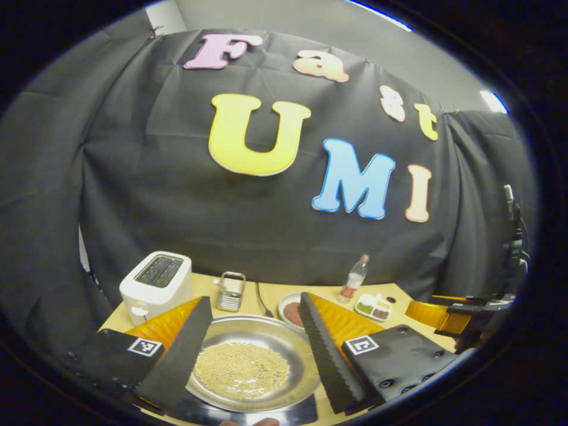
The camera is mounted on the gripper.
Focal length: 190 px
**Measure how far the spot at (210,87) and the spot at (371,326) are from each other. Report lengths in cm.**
~73.1cm.

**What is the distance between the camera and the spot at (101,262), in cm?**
~53.1cm.

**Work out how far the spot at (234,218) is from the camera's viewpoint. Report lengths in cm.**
~60.2cm.

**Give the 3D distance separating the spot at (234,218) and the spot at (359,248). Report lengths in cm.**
~51.7cm.

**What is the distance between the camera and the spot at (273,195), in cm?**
~59.9cm.

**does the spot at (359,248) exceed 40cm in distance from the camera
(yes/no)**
Yes.

